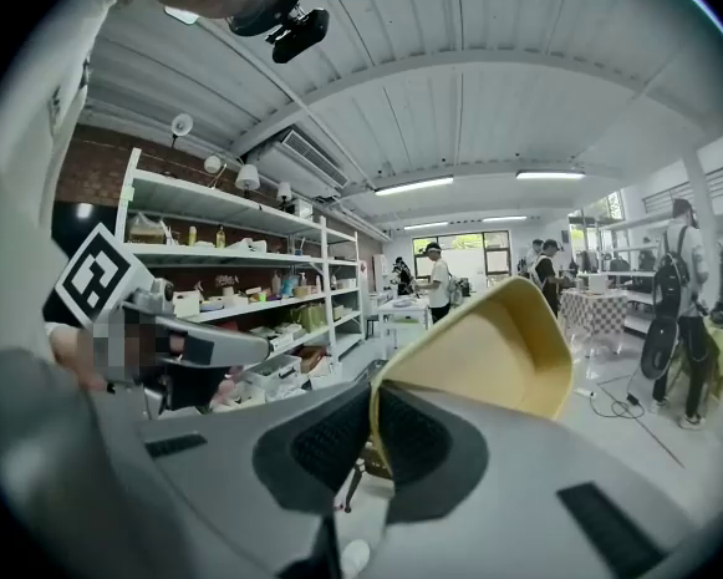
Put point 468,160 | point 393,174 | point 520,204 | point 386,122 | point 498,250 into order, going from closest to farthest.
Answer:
point 386,122 → point 468,160 → point 393,174 → point 520,204 → point 498,250

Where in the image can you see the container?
(479, 344)

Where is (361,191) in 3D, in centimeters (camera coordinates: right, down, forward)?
(-1.3, -176.9, 314.4)

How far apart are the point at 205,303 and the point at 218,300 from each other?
19.3cm

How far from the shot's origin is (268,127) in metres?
1.411

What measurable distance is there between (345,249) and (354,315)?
5.755 feet

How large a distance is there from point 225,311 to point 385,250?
222.98 inches

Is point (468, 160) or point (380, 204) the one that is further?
point (380, 204)

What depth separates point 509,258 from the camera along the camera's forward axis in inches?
183.40

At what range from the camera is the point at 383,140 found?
2.011m

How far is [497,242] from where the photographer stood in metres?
4.778

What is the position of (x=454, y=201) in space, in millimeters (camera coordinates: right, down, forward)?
(2220, -2129, 3940)

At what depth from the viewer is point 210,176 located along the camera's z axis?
152.1cm

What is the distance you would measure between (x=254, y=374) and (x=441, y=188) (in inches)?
166.36

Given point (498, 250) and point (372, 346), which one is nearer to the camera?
point (372, 346)

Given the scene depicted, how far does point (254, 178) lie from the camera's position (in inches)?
55.16

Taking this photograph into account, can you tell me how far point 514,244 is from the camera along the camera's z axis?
4499mm

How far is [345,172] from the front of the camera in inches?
108.98
